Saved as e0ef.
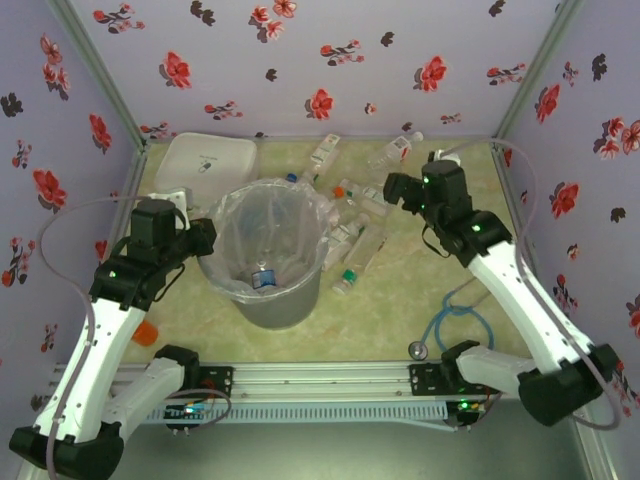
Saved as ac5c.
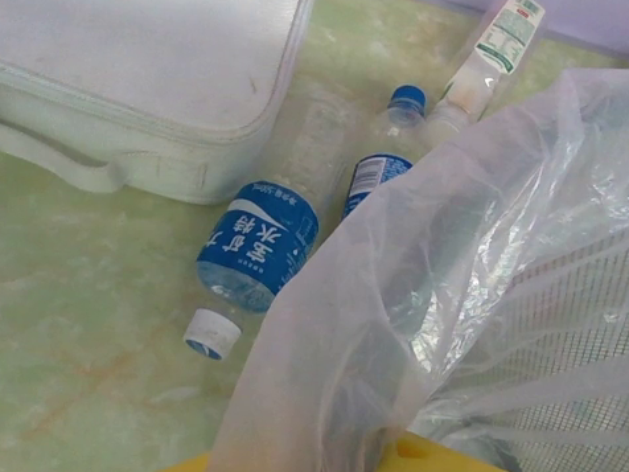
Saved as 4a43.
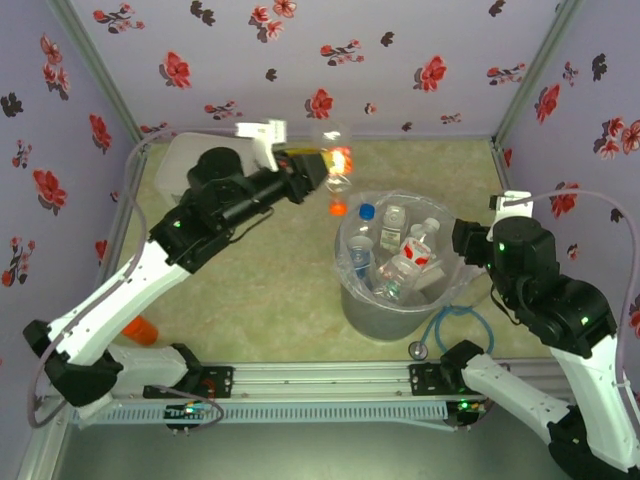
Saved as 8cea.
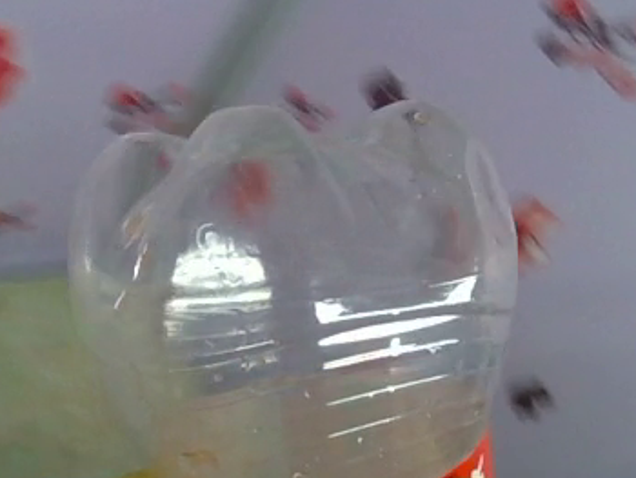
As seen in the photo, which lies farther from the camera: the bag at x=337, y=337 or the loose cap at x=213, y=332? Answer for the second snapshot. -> loose cap
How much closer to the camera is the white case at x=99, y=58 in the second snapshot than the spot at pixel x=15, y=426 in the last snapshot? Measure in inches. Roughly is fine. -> 13
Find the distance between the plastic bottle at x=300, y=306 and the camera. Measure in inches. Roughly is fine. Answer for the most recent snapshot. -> 4
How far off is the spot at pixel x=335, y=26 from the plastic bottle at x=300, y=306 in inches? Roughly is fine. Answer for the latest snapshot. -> 29
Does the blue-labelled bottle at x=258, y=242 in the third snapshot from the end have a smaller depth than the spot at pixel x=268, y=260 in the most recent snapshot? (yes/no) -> No.
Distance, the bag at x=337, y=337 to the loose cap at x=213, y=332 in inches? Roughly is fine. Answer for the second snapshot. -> 10
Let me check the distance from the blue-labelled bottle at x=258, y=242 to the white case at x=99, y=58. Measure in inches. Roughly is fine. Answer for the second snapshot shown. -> 6
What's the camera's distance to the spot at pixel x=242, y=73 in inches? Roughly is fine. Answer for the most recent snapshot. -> 33
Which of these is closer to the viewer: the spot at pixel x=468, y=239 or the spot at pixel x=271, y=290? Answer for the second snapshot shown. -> spot at pixel x=468, y=239
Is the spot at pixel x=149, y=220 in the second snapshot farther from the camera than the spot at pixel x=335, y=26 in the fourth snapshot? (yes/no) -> No.
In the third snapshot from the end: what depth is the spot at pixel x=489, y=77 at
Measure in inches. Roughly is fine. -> 19
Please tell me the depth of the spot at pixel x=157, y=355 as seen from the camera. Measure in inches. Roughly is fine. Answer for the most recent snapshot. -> 4
